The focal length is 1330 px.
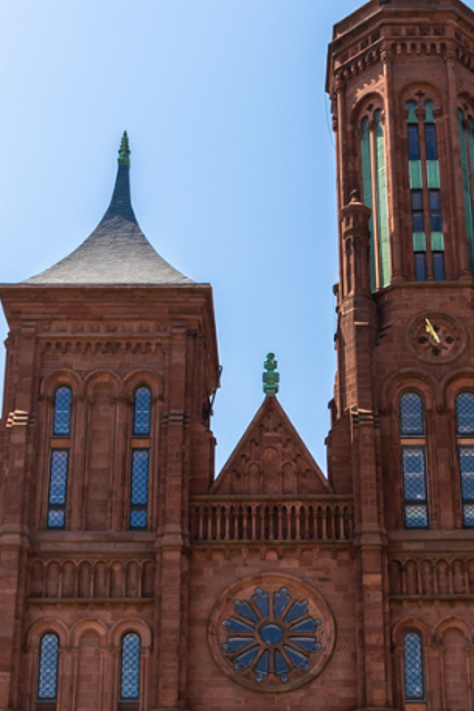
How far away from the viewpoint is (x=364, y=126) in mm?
46647

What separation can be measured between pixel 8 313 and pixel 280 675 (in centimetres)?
1427

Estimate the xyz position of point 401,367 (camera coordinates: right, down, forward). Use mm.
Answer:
(5065, 385, 41120)

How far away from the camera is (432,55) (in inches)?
1828

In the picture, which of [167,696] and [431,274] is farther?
[431,274]

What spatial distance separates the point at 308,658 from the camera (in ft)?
121

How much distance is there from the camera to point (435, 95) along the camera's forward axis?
4601 centimetres

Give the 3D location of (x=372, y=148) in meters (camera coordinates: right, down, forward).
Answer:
(4.59, -6.96, 46.06)

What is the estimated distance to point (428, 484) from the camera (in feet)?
129

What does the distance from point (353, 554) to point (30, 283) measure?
517 inches

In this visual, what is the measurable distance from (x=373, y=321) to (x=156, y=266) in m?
7.35

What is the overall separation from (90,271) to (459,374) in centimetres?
1221

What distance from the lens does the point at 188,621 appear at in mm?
37089

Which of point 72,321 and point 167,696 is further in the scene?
point 72,321

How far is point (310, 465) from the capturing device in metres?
39.5

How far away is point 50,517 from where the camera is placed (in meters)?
39.3

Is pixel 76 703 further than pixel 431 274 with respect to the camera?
No

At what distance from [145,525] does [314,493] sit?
5078 mm

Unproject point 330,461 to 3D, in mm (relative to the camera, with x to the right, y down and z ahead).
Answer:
(2793, 3158, 39842)

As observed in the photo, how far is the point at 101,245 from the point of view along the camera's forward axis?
45.9m

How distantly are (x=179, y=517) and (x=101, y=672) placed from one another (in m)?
4.87
